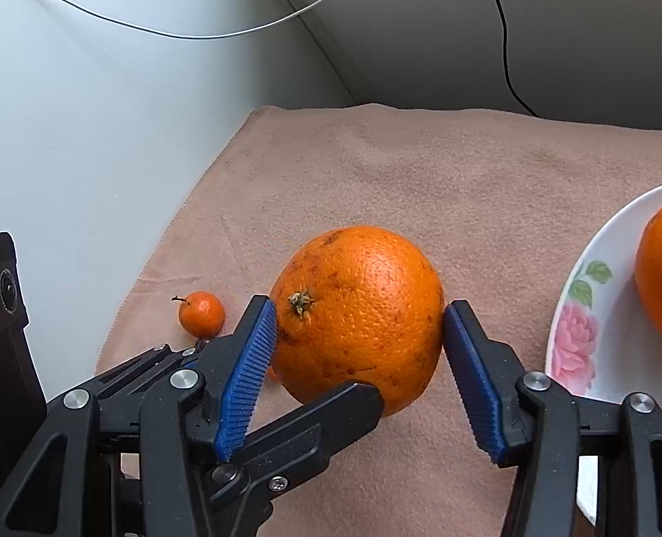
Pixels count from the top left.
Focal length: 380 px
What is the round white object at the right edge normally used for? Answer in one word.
Serving
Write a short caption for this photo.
Robot gripper around an orange
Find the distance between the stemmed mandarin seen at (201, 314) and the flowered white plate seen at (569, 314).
about 24.1 centimetres
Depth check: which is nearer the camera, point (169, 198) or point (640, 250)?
point (640, 250)
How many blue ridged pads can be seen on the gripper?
Two pads
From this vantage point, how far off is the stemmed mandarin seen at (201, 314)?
about 27.5 centimetres
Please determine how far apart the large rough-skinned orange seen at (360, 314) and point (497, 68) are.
about 35.6 centimetres
